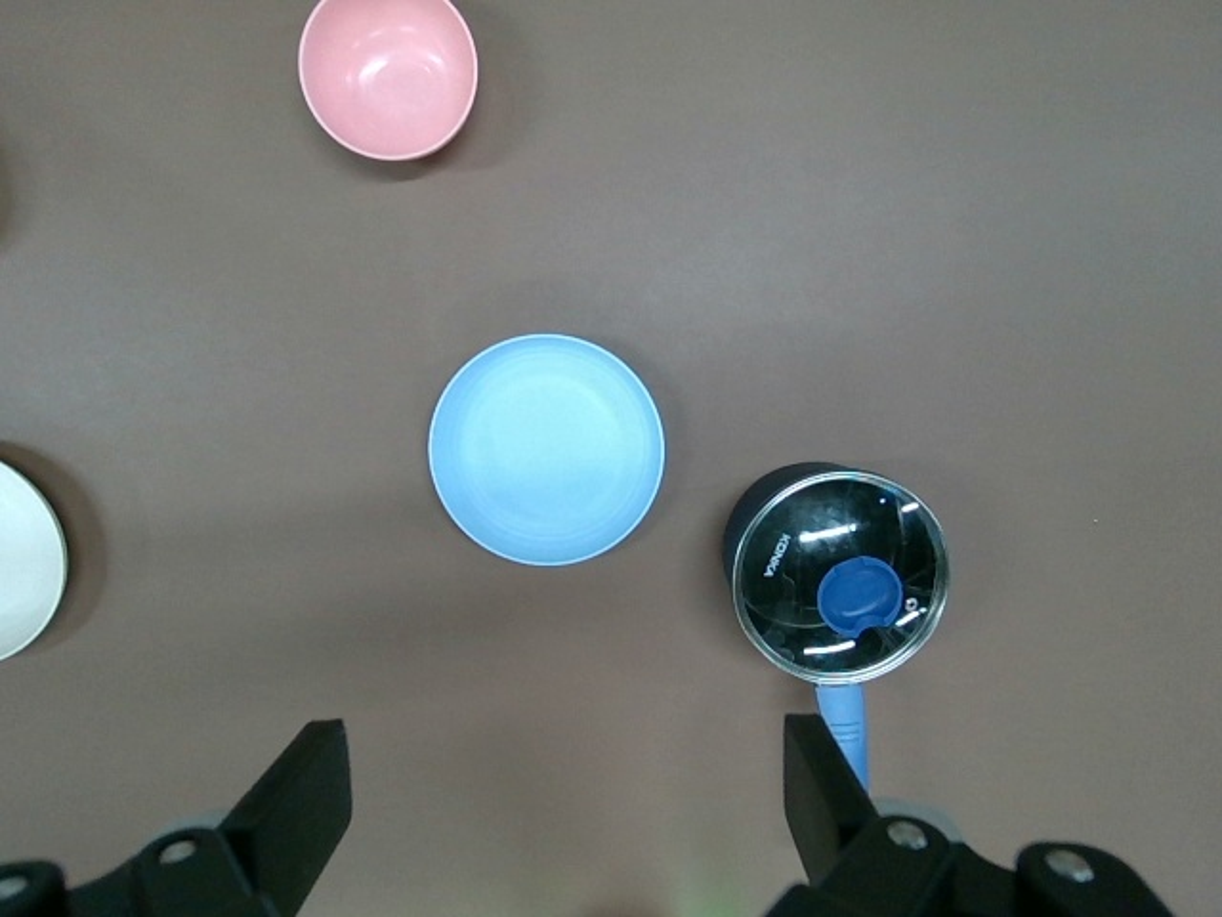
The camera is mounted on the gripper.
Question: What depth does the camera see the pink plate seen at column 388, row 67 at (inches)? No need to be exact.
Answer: 23

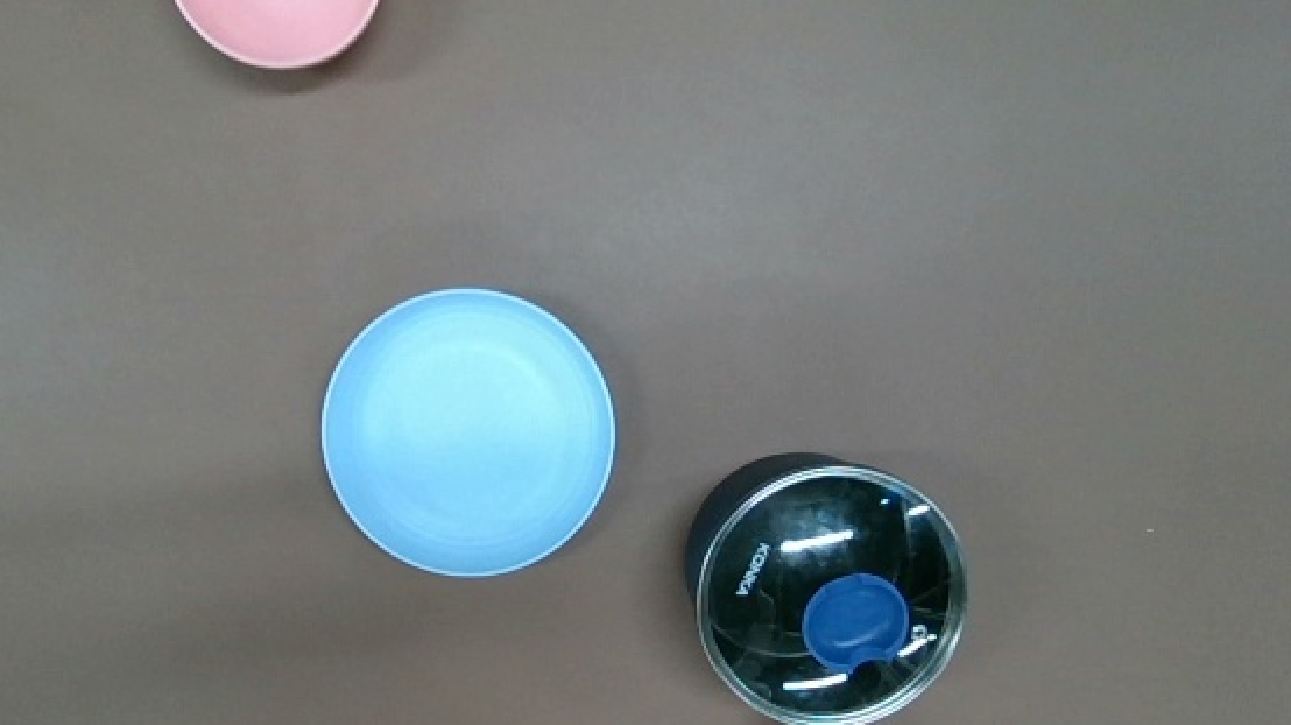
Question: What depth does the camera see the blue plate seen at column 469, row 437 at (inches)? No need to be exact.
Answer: 25

